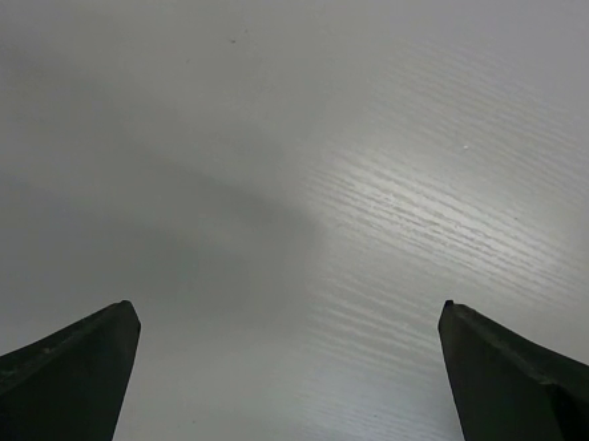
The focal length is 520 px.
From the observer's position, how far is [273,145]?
0.237m

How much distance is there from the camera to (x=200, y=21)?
228 millimetres

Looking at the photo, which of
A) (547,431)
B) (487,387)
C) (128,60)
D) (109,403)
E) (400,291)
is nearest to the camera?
(547,431)

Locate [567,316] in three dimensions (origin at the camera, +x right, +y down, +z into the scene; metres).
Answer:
(0.142, 0.050, 0.264)

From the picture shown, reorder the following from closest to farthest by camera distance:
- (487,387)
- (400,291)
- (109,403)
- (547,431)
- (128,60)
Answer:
(547,431)
(487,387)
(109,403)
(128,60)
(400,291)

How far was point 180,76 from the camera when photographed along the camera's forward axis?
0.754 feet

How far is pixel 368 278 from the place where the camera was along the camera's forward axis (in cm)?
25.0

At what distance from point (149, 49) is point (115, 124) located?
35 mm

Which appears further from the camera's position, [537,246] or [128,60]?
[537,246]

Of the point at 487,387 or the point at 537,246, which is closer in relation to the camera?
the point at 487,387

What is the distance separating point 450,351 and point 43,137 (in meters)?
0.189

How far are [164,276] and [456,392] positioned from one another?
15.2cm

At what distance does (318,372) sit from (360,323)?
0.032 m

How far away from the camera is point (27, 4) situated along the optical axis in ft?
0.723

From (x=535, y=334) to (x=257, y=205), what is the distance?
0.158 meters

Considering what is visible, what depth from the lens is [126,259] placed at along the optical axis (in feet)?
0.780

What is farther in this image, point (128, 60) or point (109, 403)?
point (128, 60)

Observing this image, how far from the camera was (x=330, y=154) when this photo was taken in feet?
0.789

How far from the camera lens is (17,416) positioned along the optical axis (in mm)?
88

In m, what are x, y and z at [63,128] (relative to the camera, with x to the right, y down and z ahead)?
(-0.099, -0.039, 0.228)

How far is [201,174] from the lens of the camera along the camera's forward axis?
23.6cm

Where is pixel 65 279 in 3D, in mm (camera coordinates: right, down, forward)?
(-103, 27, 236)

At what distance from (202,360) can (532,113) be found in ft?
0.646
